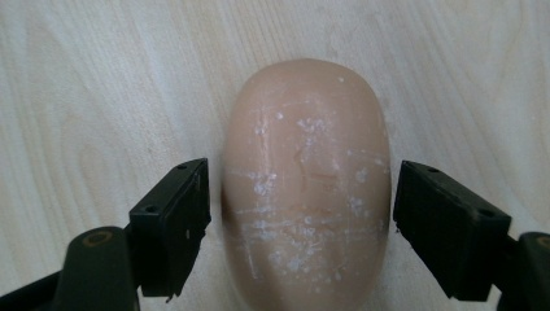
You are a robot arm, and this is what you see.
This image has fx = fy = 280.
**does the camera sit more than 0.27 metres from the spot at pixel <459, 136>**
No

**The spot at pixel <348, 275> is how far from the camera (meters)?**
I'd estimate 0.075 metres.

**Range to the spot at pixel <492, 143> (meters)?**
0.117 metres, roughly.

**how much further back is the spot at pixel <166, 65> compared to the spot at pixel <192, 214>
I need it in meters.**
Just about 0.034 metres.

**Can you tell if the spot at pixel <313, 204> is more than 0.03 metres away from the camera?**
Yes

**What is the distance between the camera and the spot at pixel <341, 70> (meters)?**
Roughly 0.081 metres from the viewpoint.

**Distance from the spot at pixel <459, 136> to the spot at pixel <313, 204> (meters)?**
Roughly 0.083 metres in a straight line.

